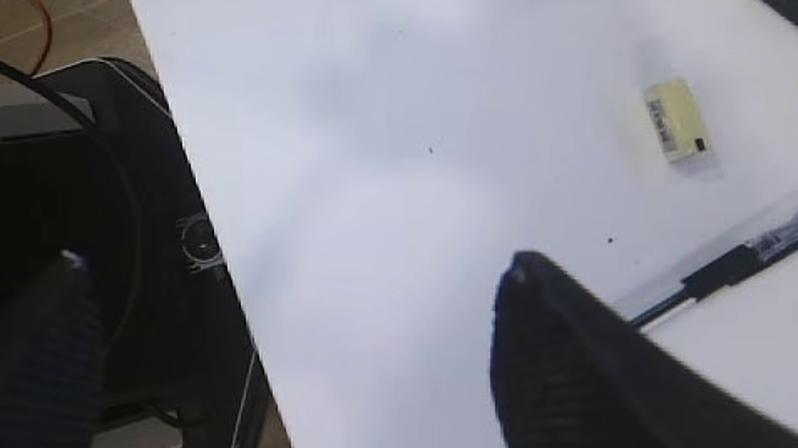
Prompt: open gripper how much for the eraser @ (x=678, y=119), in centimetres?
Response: 2.1 centimetres

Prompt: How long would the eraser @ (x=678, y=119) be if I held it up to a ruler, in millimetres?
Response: 33 millimetres

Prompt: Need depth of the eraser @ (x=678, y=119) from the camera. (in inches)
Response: 13.3 inches

